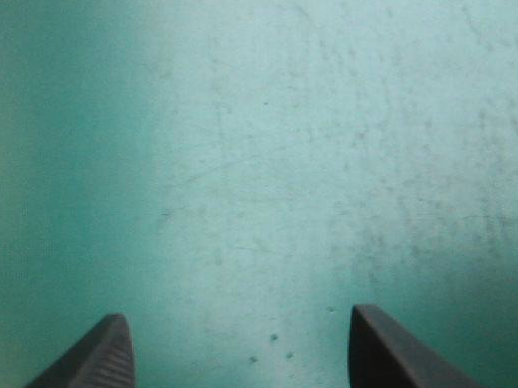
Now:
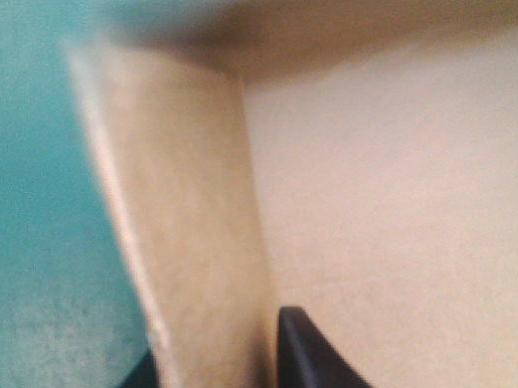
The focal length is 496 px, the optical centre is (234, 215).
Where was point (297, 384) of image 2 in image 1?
on the gripper
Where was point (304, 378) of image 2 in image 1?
on the gripper
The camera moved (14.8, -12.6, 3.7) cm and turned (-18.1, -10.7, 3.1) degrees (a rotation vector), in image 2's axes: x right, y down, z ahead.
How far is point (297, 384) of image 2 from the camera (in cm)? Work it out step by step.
Same point in image 1: it moves with the camera, so can't triangulate
Depth by eye ≈ 8.9 cm
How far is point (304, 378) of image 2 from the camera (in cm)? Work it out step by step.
Same point in image 1: it moves with the camera, so can't triangulate
Depth by eye ≈ 8.5 cm
